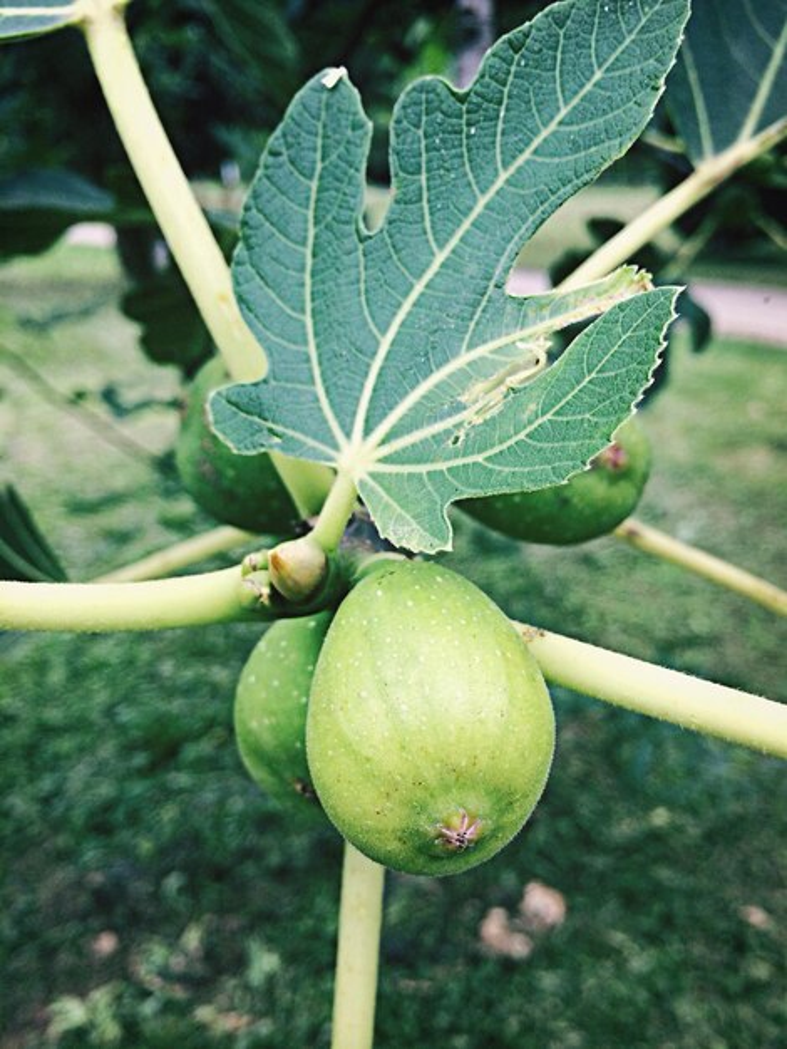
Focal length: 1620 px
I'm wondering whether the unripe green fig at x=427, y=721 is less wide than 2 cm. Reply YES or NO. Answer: NO
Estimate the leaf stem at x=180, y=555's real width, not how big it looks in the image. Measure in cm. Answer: approximately 0.5 cm
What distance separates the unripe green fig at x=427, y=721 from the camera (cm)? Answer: approximately 24.3 cm
